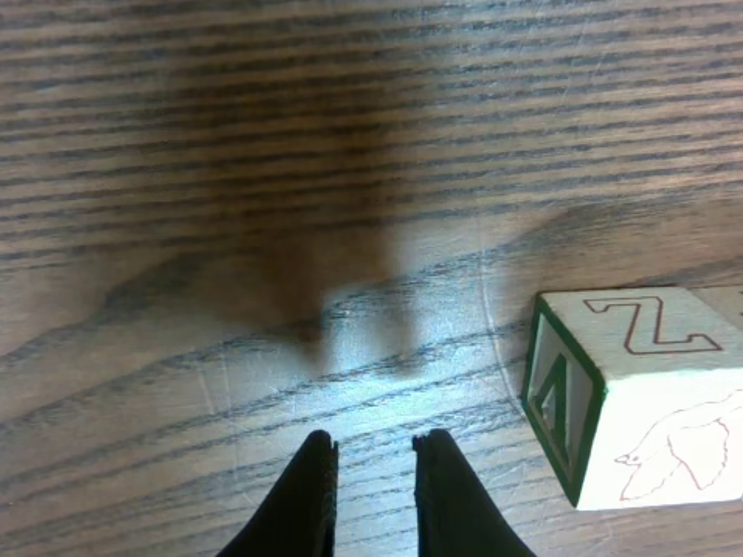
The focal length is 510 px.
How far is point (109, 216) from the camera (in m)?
0.091
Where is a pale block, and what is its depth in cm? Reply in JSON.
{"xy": [656, 388], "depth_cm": 7.8}
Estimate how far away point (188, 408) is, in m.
0.110
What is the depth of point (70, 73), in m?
0.080
